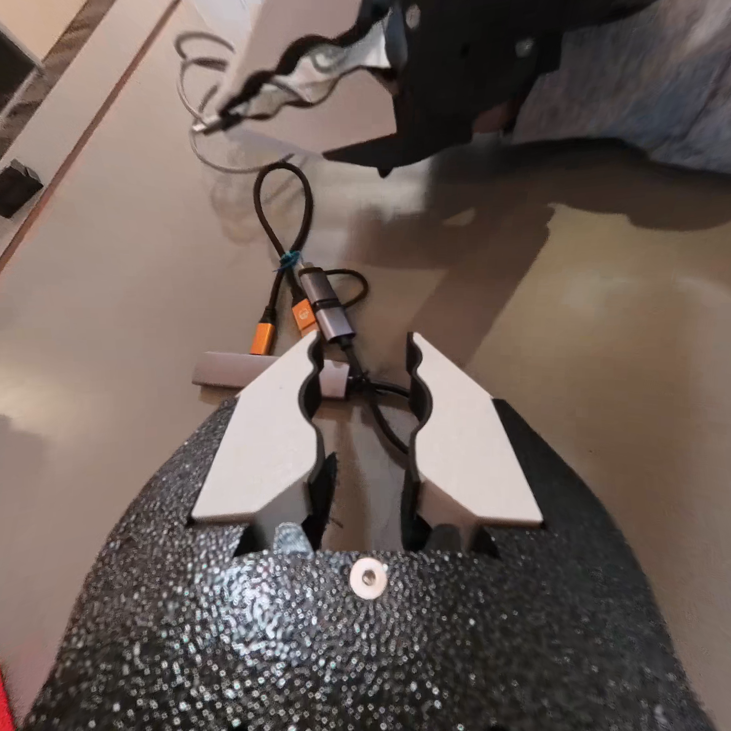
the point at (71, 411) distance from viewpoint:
8.9 in
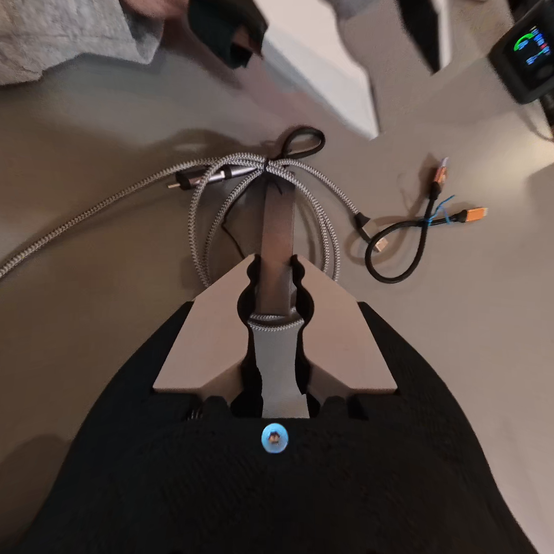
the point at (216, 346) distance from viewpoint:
3.0 in
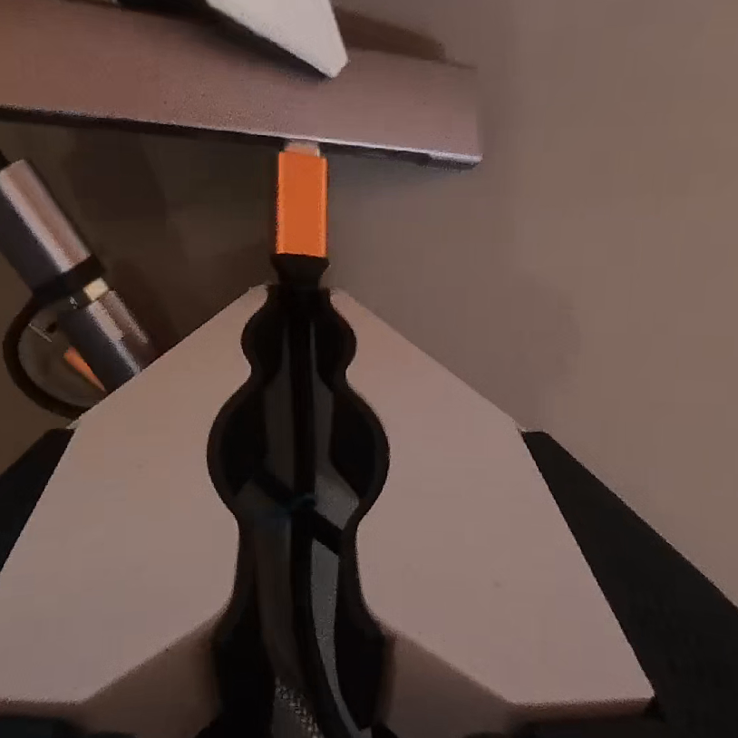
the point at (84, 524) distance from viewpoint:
3.1 in
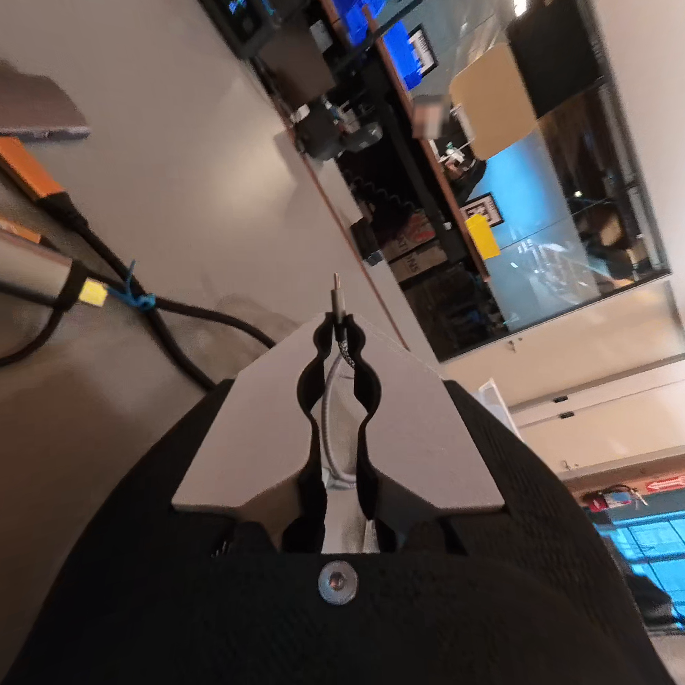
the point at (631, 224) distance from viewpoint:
129.7 in
